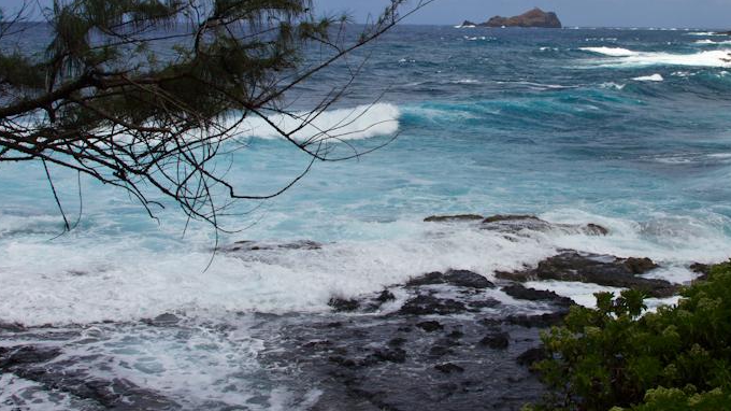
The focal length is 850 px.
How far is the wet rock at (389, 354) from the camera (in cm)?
772.3
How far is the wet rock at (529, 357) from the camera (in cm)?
761.3
